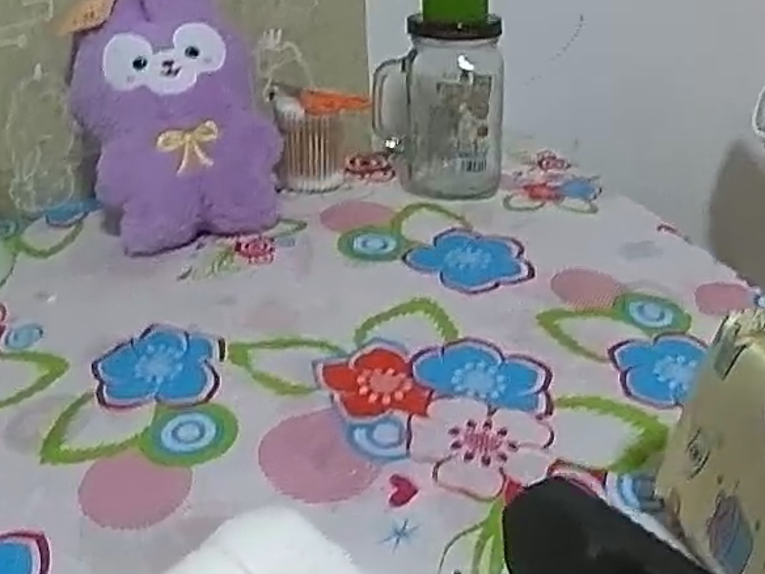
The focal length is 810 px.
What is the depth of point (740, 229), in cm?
90.1
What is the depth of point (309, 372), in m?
0.43
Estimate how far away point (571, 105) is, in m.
0.75
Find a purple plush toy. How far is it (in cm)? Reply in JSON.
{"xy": [163, 83], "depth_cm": 53.6}
